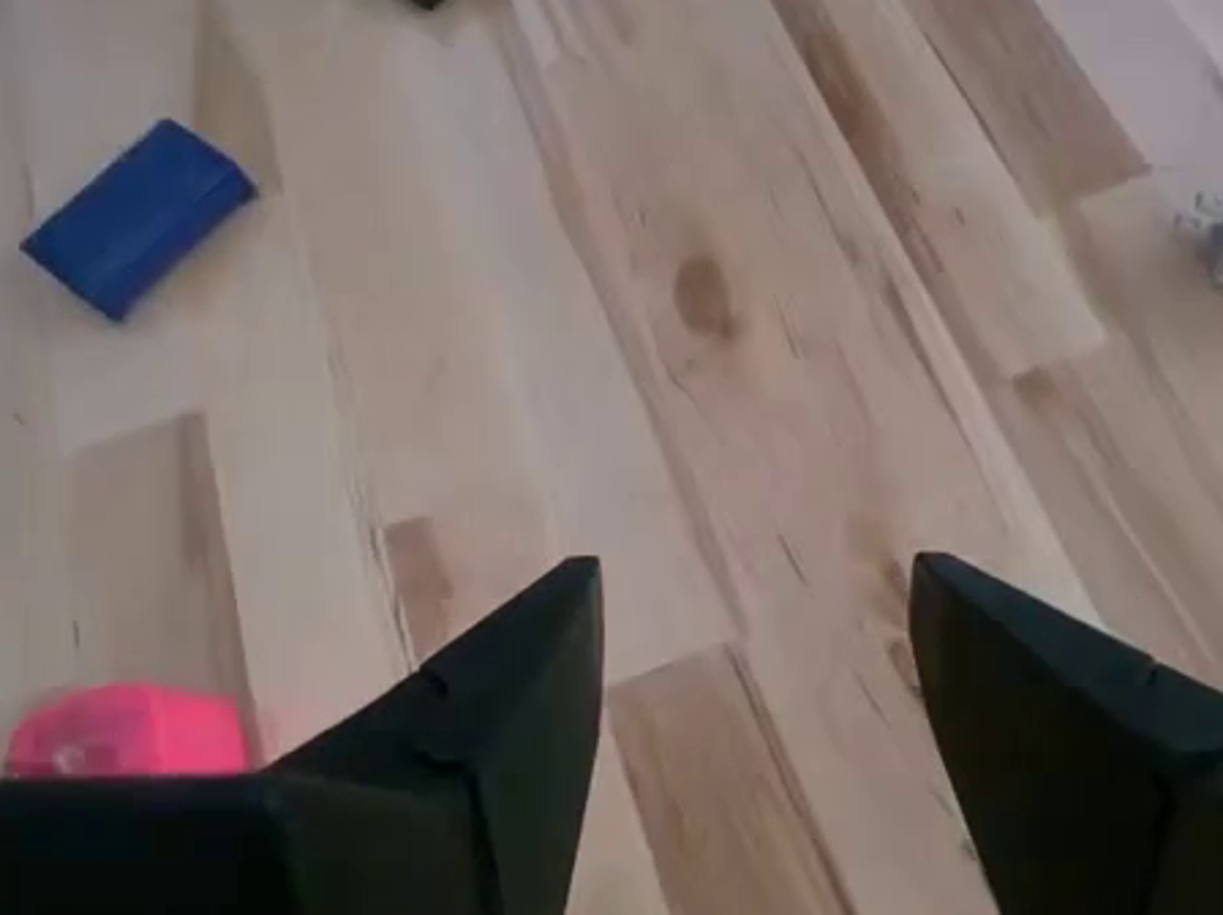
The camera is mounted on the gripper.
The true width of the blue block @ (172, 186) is 3.7 cm.
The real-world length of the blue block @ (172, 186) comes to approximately 6.2 cm.
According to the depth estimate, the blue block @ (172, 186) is 27.8 cm from the camera.
